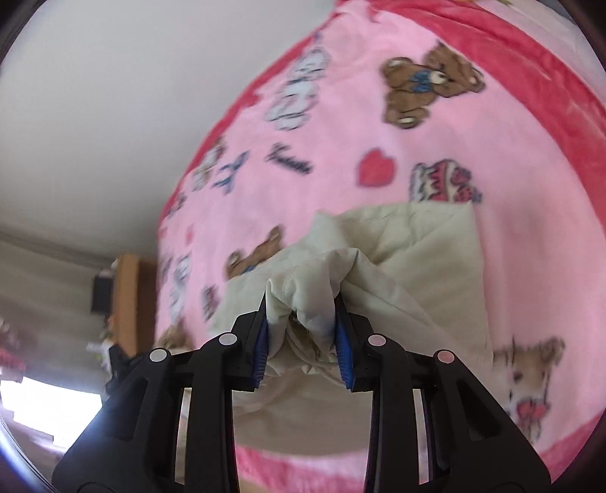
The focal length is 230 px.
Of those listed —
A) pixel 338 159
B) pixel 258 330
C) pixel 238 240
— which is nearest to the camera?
pixel 258 330

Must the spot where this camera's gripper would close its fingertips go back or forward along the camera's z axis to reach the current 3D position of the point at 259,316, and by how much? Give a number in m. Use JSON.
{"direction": "back", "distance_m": 0.036}

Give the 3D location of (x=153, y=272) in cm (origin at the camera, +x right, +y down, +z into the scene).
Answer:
(-111.1, 23.7, 151.2)

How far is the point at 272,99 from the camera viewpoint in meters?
0.616

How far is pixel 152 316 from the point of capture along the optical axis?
1.372 m

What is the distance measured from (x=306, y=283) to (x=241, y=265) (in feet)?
1.508

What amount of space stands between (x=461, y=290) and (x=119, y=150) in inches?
61.39

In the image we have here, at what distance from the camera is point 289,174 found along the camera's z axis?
48.5 cm

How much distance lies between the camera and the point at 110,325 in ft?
3.909

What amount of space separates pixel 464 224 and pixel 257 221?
1.407 ft

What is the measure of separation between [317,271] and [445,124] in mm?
319

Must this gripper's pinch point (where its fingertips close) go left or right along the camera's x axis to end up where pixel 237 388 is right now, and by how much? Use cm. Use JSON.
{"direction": "left", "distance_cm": 2.2}

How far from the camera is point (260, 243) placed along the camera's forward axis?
0.501 meters

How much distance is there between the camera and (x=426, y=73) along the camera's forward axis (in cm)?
28.9

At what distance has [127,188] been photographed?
4.164ft

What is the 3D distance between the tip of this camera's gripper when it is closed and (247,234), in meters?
0.435

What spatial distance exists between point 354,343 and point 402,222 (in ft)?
0.594

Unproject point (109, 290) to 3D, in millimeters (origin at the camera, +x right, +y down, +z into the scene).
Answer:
(-1613, 421, 1448)

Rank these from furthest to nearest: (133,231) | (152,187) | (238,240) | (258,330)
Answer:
(133,231) → (152,187) → (238,240) → (258,330)

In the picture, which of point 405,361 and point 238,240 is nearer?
point 405,361

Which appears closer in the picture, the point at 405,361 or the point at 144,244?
the point at 405,361

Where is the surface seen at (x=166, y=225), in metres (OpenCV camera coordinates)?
(-0.764, -0.091, 1.186)

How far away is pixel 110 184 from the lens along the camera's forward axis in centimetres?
118.5

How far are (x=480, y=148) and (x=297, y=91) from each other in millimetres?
480

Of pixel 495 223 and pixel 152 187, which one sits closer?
pixel 495 223

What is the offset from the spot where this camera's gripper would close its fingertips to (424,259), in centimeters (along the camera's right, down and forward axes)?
(11.5, -1.9, 6.4)

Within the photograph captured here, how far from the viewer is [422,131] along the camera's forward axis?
28.3 cm
